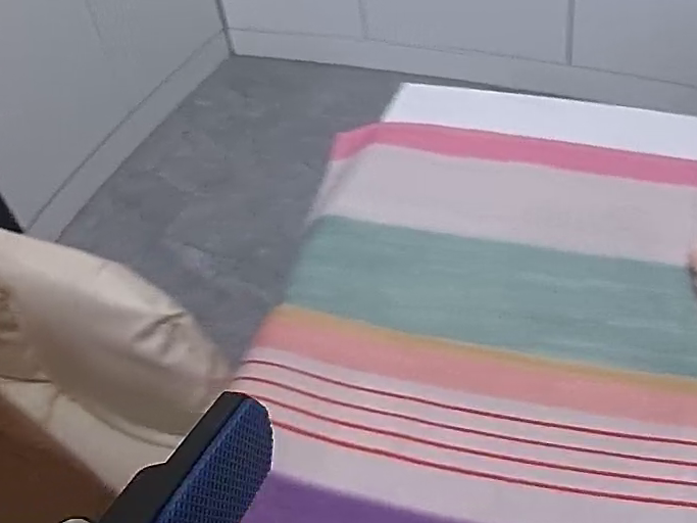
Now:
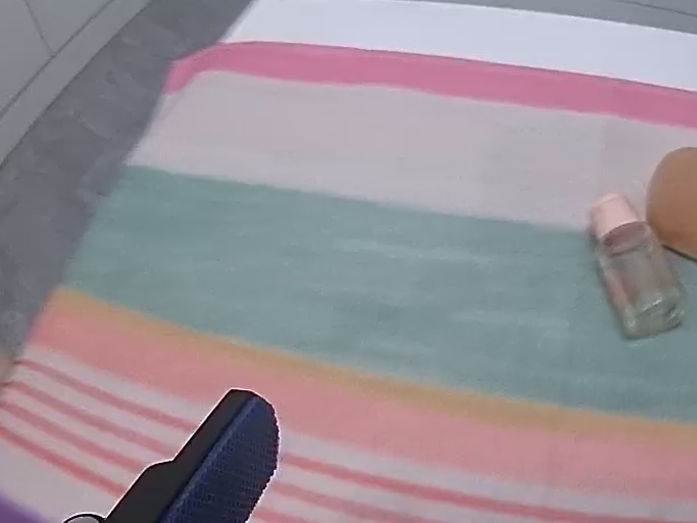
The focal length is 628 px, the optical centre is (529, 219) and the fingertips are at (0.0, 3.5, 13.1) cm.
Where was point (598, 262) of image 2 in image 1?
out of view
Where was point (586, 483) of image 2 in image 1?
out of view
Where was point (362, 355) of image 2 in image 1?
[546, 349]
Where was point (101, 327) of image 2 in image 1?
[332, 334]
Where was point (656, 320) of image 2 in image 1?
out of view
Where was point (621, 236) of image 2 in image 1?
out of view
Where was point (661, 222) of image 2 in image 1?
out of view
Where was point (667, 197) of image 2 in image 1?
out of view
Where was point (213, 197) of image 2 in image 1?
[409, 241]
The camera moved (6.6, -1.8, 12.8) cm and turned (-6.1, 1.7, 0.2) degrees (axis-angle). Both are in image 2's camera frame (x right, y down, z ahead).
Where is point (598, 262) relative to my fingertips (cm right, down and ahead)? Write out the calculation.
Match in image 1: out of view, so can't triangulate
Depth ≈ 26.6 cm
Right of the camera = (x - centre x) * depth / focal length = (598 - 529) * 26.6 / 628 = 2.9 cm
Down from the camera = (y - centre y) * depth / focal length = (262 - 219) * 26.6 / 628 = 1.8 cm
From the fingertips = (right, down, depth) - fingertips = (2.9, 1.8, 26.6) - (0.0, 3.5, 13.1) = (2.9, -1.7, 13.5) cm
Would the fingertips close on that exact spot? no
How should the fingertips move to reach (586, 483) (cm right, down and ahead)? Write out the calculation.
Match in image 1: out of view, so can't triangulate
Depth ≈ 21.5 cm
Right of the camera ≈ 2.1 cm
Down from the camera ≈ 9.7 cm
From the fingertips = (right, down, depth) - fingertips = (2.1, 9.7, 21.5) - (0.0, 3.5, 13.1) = (2.1, 6.2, 8.4) cm
Would the fingertips close on that exact spot? no
